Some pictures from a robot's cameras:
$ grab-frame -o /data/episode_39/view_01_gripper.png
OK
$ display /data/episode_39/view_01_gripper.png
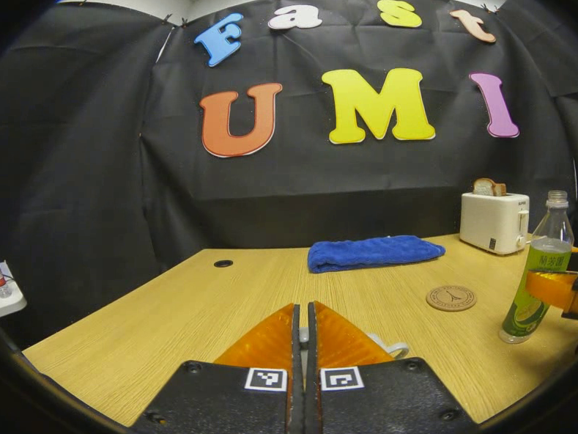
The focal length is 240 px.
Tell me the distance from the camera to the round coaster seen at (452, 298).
28.3 cm
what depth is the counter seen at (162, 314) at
32.5 cm
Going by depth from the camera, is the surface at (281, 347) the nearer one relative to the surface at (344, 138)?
Yes
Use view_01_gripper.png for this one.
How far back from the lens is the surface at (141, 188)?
73.2 cm
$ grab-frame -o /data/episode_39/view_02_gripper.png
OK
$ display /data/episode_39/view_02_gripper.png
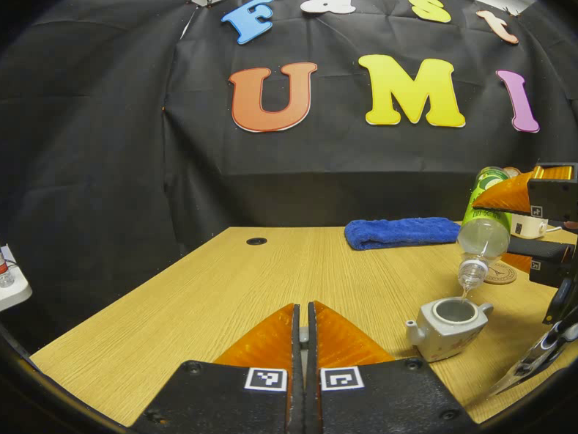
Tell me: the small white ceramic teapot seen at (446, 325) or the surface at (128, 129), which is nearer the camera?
The small white ceramic teapot seen at (446, 325)
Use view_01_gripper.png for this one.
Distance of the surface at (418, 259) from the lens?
46.8 cm
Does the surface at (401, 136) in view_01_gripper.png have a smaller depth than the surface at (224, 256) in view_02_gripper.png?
No
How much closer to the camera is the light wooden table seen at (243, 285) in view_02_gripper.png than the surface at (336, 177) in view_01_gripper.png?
29.6 cm
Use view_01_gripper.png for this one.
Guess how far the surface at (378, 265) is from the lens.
49.0 cm
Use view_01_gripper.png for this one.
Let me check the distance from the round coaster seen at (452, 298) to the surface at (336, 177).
47.7 cm
